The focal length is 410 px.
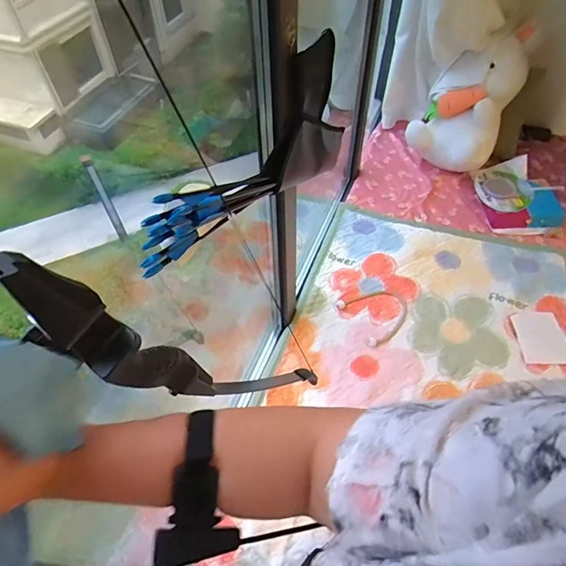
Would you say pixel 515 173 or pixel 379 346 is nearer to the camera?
pixel 379 346

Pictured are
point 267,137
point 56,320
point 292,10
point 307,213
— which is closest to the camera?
point 56,320

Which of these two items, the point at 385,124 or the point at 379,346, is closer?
the point at 379,346

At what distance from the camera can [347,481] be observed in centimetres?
26.9

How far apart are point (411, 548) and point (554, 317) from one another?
4.328ft

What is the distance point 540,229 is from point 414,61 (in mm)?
807

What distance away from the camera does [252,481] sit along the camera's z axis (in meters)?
0.334

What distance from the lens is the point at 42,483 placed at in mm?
312

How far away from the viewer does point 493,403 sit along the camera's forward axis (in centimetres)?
25.7

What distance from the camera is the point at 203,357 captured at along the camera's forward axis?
1.145 m

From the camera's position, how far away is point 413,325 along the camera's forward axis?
1.255 m

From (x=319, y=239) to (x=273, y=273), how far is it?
0.454m

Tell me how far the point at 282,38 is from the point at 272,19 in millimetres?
37

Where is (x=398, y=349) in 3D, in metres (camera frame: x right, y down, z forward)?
(0.337, 0.193, 1.199)

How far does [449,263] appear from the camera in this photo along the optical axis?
142.0cm

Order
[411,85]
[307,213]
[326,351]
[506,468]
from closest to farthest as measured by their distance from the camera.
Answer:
[506,468], [326,351], [307,213], [411,85]

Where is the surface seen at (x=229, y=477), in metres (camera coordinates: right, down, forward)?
(-0.044, 0.158, 0.333)

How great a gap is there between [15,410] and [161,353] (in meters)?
0.177

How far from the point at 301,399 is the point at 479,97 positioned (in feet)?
4.149

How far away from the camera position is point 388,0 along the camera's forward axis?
1544 mm

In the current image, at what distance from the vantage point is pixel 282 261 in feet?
3.289

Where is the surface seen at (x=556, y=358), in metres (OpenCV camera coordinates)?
(0.876, 0.240, 1.314)

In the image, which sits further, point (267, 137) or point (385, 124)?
point (385, 124)
